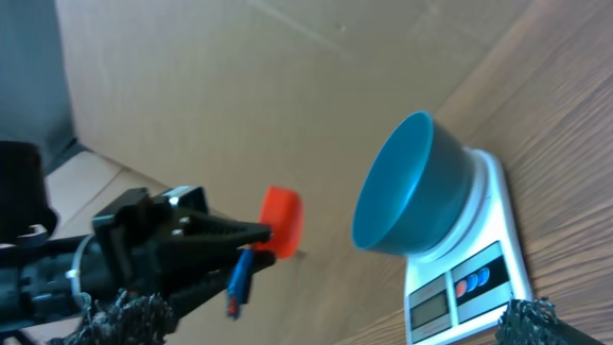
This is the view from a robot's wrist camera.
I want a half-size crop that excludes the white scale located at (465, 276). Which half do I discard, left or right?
right
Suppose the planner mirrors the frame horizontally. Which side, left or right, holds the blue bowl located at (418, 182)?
left
